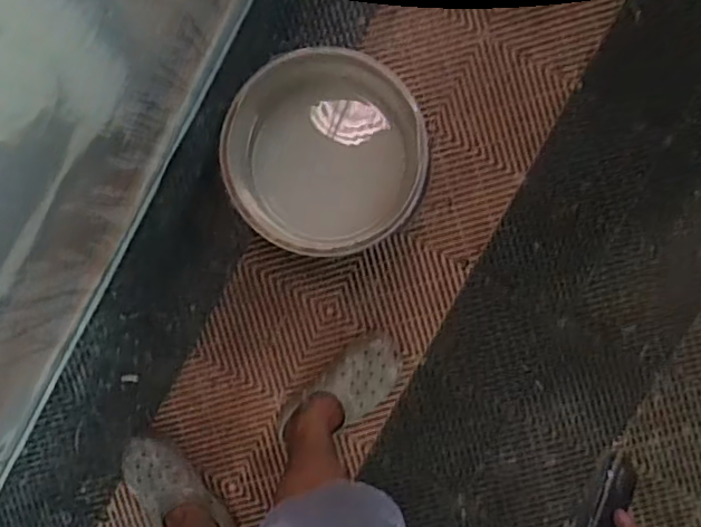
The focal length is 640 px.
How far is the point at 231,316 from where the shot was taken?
4.192ft

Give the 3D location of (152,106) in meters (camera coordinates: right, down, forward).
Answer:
(-0.241, -0.191, 0.781)

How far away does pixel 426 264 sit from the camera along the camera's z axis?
124.7 centimetres

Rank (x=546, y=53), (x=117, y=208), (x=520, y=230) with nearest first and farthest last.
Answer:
1. (x=117, y=208)
2. (x=546, y=53)
3. (x=520, y=230)

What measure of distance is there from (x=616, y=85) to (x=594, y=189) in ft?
0.767

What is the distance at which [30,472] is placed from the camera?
1.281 m

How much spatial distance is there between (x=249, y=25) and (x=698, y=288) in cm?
95.5

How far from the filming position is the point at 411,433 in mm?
1371

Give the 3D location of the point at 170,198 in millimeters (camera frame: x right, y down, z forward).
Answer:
(-353, -128, 1256)

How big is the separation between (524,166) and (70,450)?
41.37 inches

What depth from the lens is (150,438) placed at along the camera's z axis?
4.035 feet

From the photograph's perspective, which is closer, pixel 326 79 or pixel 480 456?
pixel 326 79

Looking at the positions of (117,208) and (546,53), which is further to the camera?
(546,53)

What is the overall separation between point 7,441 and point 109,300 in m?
0.403

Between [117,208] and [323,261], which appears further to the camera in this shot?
[323,261]

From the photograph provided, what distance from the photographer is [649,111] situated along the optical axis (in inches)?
45.72

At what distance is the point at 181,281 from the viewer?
1.277m

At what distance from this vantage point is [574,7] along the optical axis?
3.804ft

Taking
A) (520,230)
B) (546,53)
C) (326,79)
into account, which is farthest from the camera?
(520,230)

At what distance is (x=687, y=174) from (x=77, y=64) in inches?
44.32

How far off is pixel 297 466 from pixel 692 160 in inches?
37.01

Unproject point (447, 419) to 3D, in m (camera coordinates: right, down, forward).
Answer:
(0.198, 0.320, 1.318)

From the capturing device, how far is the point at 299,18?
47.43 inches
